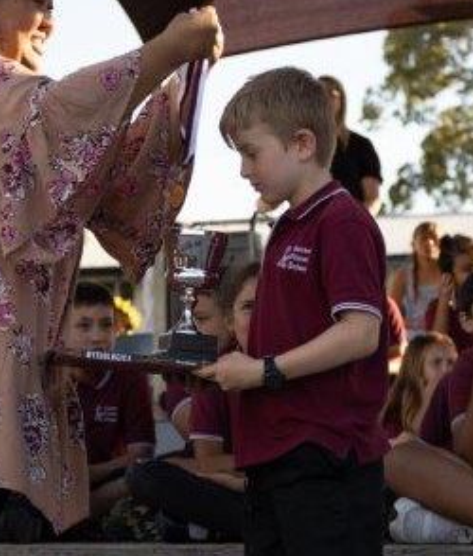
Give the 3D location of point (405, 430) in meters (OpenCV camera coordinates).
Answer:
(0.53, 0.48, 6.26)

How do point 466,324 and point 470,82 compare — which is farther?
point 470,82

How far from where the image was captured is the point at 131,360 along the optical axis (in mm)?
3535

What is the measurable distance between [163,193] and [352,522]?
2.63ft

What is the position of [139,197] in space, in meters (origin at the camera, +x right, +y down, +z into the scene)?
(-0.20, -0.16, 4.01)

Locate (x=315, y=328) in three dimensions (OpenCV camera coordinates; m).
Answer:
(0.15, 0.09, 3.69)

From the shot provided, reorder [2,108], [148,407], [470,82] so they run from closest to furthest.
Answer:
1. [2,108]
2. [148,407]
3. [470,82]

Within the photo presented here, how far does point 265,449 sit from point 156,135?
702 millimetres

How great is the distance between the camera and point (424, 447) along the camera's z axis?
15.0 ft

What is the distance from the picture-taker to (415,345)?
641 cm

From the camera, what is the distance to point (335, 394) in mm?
3662

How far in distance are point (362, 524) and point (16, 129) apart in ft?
3.15

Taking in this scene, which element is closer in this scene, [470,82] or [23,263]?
[23,263]

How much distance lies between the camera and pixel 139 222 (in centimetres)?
402

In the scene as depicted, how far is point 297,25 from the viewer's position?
6680mm

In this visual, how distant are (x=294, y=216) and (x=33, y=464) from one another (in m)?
0.68

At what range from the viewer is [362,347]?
357 cm

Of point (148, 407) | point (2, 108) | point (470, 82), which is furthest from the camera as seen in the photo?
point (470, 82)

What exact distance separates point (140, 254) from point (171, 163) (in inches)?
7.6

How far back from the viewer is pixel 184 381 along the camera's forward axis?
3899 millimetres

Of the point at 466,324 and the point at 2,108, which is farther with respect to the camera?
the point at 466,324

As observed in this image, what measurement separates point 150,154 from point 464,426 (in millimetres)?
1157

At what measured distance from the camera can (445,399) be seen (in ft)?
16.4
